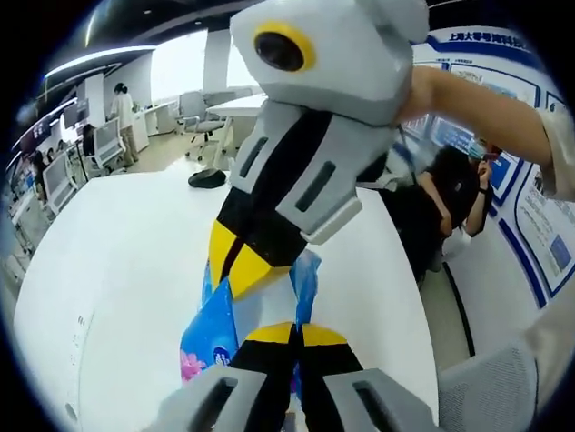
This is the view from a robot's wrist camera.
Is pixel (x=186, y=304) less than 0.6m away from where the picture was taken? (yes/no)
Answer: Yes.
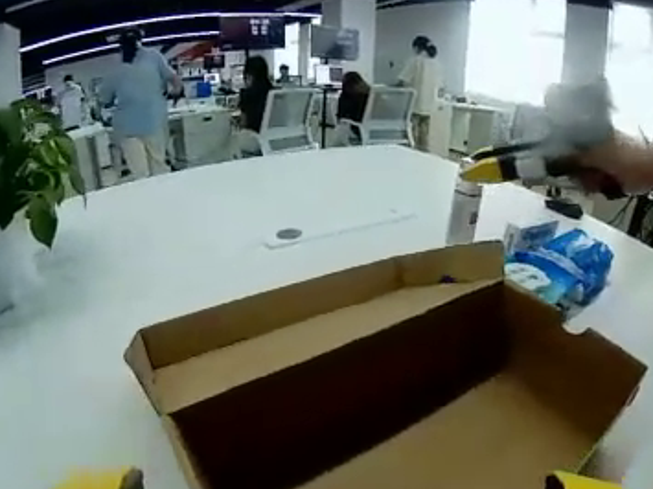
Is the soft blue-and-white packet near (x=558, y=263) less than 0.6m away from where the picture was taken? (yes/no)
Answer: Yes.
